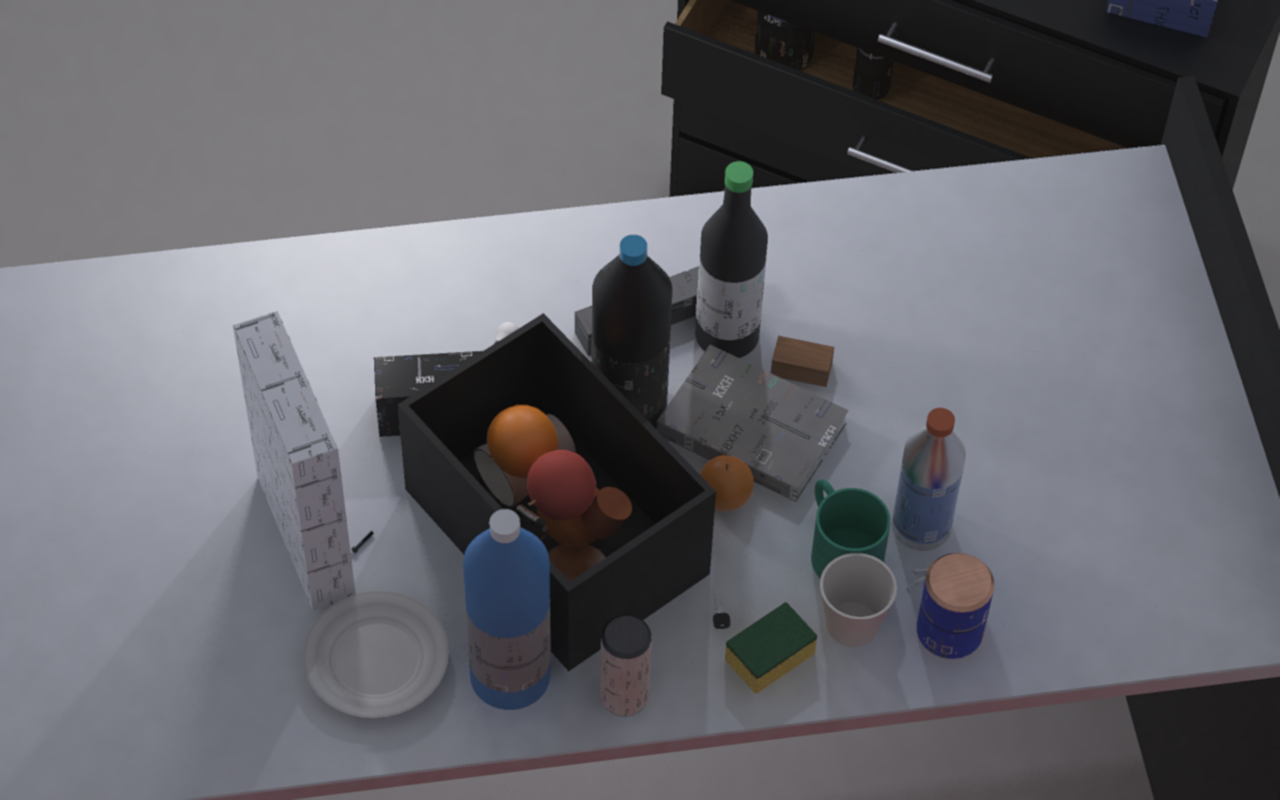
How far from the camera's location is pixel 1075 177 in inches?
140.53

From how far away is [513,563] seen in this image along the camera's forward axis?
292.6 centimetres

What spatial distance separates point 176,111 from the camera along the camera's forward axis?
4667 mm

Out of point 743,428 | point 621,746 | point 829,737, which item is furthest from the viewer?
point 829,737

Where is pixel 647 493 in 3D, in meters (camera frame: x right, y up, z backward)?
(0.008, -0.104, -3.239)

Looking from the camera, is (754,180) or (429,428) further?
(754,180)

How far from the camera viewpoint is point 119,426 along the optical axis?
10.941 feet

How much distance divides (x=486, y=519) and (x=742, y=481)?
1.018 feet

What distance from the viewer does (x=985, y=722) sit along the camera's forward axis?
13.340 ft

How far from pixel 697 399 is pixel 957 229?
42.1 centimetres

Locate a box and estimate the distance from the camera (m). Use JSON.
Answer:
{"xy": [295, 459], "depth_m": 2.961}

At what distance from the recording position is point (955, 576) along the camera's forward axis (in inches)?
122.57

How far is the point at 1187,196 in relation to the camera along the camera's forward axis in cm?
353.2

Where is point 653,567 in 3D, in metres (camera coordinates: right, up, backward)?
(0.014, -0.180, -3.124)

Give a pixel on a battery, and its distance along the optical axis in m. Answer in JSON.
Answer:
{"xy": [532, 518], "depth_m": 3.175}

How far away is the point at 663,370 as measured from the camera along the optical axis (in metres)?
3.255

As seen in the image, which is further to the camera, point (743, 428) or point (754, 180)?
point (754, 180)

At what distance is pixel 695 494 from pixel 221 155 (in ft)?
5.670

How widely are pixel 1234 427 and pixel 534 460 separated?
32.57 inches
